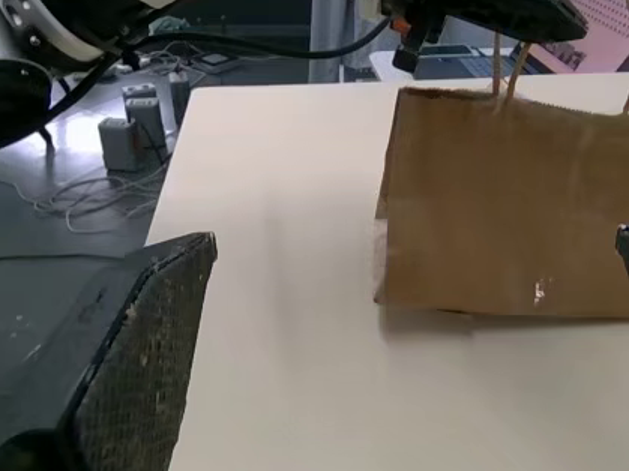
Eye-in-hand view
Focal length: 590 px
The spot at pixel (260, 315) vs the spot at pixel (137, 431): is the first one nearer the camera? Write 1 for yes and 0 for no.
=> 0
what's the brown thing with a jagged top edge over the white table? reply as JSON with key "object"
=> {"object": "paper bag"}
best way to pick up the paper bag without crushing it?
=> Lift it gently by its handles and avoid squeezing the sides.
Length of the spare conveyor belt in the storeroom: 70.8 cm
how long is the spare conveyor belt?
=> The spare conveyor belt is 70.8 cm long.
how far behind the spot at pixel (204, 263), depth-wise, is the spot at pixel (500, 2)?
=> Around 0.189 m
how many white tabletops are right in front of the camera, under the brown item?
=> just one
